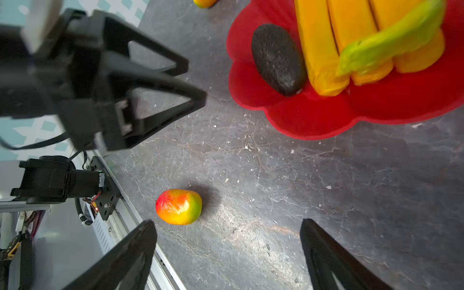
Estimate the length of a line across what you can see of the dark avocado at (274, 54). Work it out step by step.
Real size ≈ 9.3 cm
Edges: (257, 28), (299, 92)
Apparent size = √((299 - 257)² + (92 - 28)²) = 77 px
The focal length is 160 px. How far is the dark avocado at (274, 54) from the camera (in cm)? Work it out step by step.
Depth = focal length · real size / apparent size = 160 · 9.3 / 77 = 19.3 cm
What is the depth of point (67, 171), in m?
0.342
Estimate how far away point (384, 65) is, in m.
0.132
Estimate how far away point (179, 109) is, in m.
0.149
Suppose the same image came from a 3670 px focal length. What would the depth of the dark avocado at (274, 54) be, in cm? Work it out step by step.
Depth = focal length · real size / apparent size = 3670 · 9.3 / 77 = 443.3 cm
